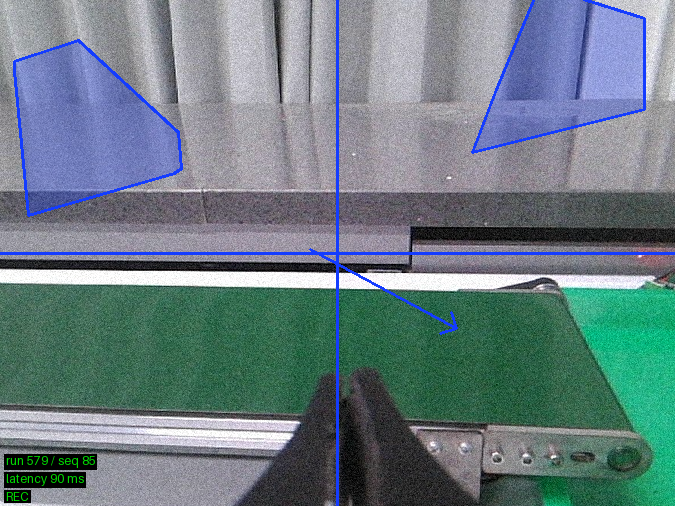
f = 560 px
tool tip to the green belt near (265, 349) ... 253 millimeters
